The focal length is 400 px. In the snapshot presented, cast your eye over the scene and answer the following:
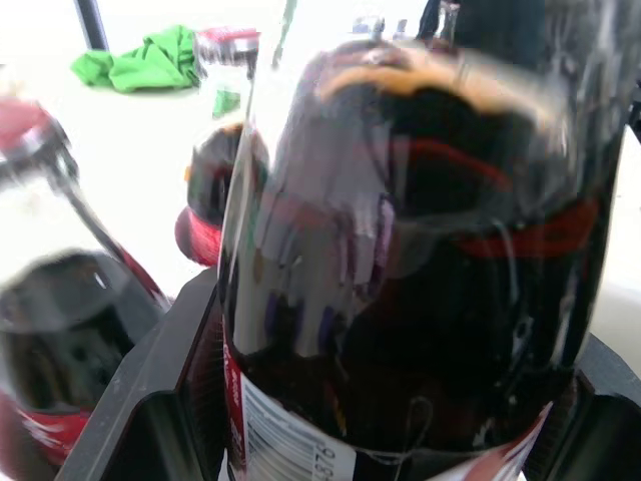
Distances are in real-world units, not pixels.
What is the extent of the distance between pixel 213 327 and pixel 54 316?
0.207 ft

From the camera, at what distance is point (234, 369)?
0.06 meters

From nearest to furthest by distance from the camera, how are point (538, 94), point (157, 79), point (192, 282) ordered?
point (538, 94) → point (192, 282) → point (157, 79)

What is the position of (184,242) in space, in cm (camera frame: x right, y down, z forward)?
(-6.5, 0.0, 19.1)

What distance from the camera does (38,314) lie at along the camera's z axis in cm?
10.3

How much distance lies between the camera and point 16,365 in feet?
0.35

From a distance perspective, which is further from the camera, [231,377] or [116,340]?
[116,340]

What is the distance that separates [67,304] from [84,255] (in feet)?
0.04

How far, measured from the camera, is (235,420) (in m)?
0.06

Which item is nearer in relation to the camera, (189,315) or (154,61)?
(189,315)

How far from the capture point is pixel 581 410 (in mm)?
61

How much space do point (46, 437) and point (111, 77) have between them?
59.9cm

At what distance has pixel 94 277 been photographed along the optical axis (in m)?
0.11

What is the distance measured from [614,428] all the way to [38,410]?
136 millimetres

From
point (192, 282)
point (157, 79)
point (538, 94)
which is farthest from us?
point (157, 79)

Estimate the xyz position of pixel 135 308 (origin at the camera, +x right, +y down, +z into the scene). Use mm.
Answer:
(-57, 21, 121)

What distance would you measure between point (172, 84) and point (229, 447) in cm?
63.7

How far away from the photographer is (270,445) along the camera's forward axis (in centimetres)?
5.9

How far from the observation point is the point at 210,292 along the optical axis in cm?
7.7

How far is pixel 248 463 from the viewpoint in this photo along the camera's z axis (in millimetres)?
64

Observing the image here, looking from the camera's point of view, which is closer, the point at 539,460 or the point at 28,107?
the point at 539,460

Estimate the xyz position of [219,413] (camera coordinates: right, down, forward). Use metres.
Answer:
(-0.018, 0.030, 0.070)
